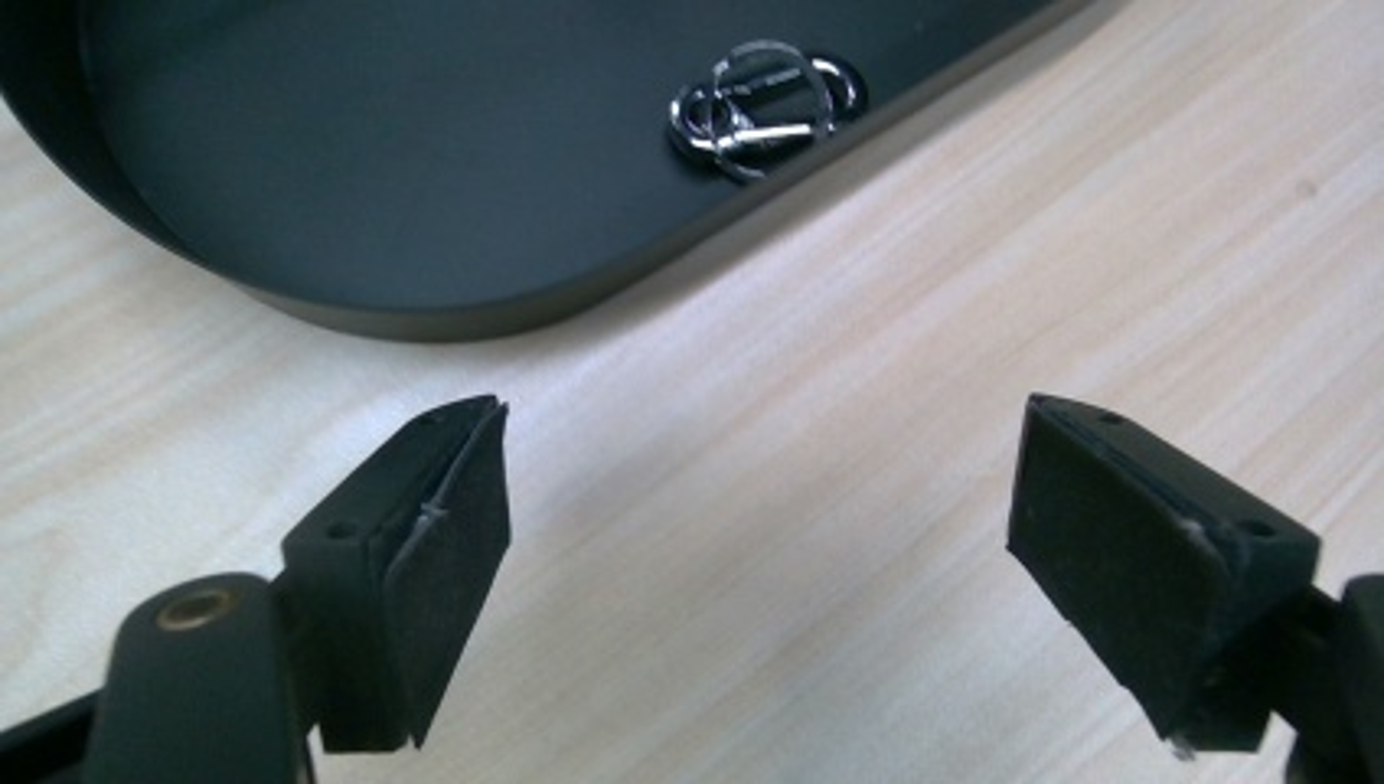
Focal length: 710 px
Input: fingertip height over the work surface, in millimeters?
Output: 48 mm
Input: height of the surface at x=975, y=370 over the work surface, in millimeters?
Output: 0 mm
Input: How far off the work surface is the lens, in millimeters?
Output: 159 mm
